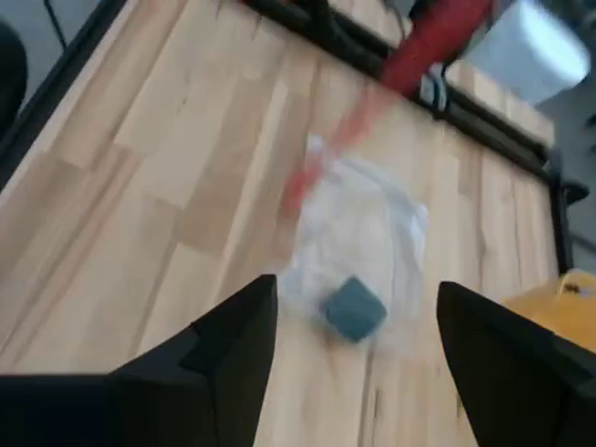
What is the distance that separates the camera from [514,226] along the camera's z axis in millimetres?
625

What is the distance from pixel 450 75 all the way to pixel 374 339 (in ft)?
1.64

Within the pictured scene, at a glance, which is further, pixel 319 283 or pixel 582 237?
pixel 582 237

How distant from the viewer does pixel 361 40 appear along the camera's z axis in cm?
59.3

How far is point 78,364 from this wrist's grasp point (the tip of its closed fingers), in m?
0.29

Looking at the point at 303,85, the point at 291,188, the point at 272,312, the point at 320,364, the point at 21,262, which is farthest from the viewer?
the point at 303,85

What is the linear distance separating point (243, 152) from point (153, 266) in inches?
6.35

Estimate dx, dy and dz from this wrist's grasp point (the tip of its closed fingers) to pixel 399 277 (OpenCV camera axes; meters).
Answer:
(0.106, 0.047, 0.374)

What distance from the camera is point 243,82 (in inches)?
19.19

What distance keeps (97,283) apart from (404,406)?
0.33 metres

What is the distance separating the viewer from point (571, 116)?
283.9cm

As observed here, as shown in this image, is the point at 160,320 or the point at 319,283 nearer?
the point at 160,320

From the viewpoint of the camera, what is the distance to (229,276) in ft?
1.29

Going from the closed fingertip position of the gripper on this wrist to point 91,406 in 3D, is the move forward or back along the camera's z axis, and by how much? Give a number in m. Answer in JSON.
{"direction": "back", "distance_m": 0.073}

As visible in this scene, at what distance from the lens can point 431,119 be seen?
0.63 meters

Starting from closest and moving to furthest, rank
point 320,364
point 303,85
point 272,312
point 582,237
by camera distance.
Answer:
point 272,312 → point 320,364 → point 303,85 → point 582,237

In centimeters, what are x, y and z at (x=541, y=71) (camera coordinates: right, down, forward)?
(101.9, -63.6, 160.2)

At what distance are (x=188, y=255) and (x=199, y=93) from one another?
0.618ft

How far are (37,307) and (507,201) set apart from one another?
0.64 metres

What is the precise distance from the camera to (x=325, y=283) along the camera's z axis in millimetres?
435

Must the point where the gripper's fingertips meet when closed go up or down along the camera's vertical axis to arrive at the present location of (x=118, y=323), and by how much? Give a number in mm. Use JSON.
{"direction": "down", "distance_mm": 63}

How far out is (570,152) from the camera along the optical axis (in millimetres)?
2638

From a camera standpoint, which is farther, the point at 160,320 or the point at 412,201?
the point at 412,201

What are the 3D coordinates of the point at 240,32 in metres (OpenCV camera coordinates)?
(-0.073, -0.242, 0.513)

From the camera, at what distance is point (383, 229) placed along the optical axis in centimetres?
50.0

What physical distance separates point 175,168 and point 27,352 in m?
0.20

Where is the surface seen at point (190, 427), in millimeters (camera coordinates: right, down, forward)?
(-14, 26, 51)
